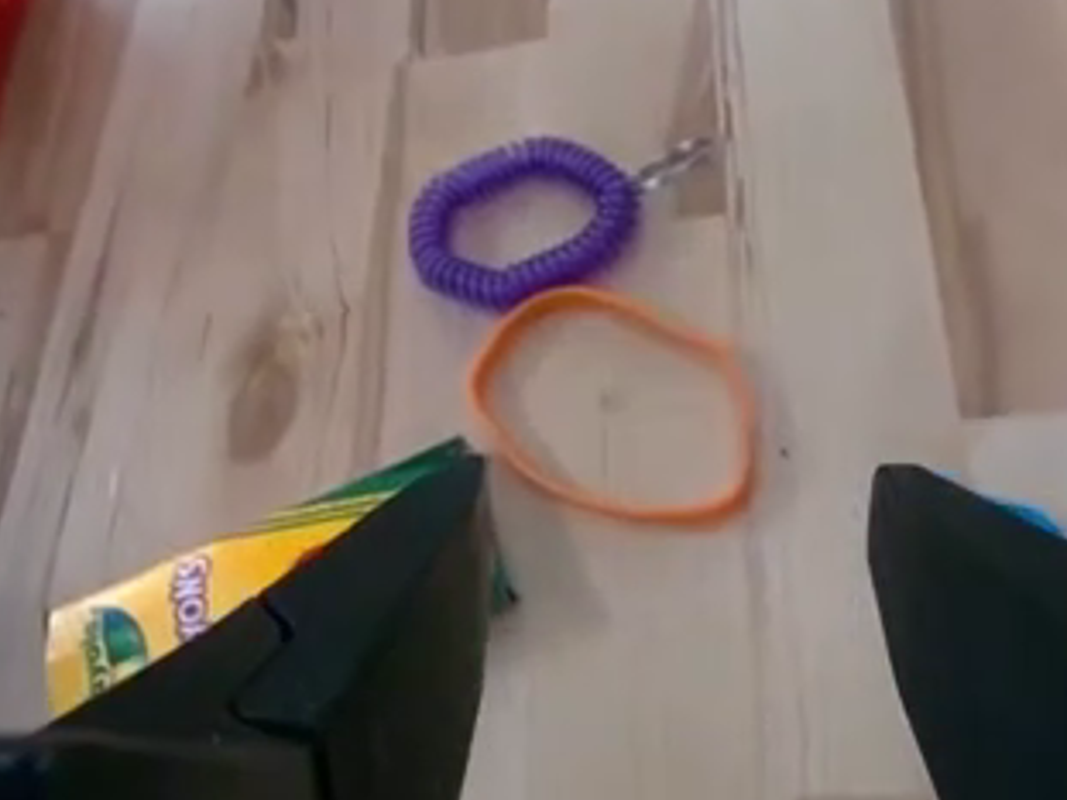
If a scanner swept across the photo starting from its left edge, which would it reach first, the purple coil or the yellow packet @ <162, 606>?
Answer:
the yellow packet
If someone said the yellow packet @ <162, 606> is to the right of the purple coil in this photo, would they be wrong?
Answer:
yes
